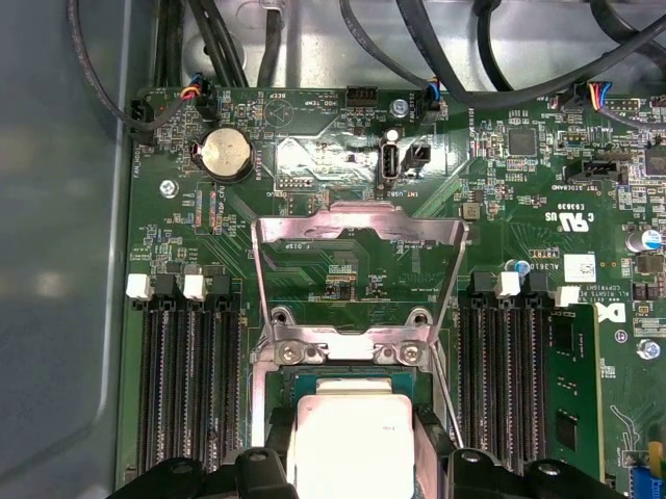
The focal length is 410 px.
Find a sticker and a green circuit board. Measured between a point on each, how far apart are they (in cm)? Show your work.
Sticker: pixel (579, 265), depth ~ 16.8 cm
Green circuit board: pixel (493, 174), depth ~ 17.1 cm
Gap in the image plane ~ 5.1 cm
Depth gap = 17.1 - 16.8 = 0.3 cm
Distance = sqrt(gap in the image plane**2 + depth gap**2) = sqrt(5.1**2 + 0.3**2) = 5.1 cm
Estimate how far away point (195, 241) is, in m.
0.17
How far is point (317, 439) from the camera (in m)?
0.15
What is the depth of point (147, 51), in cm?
18.3
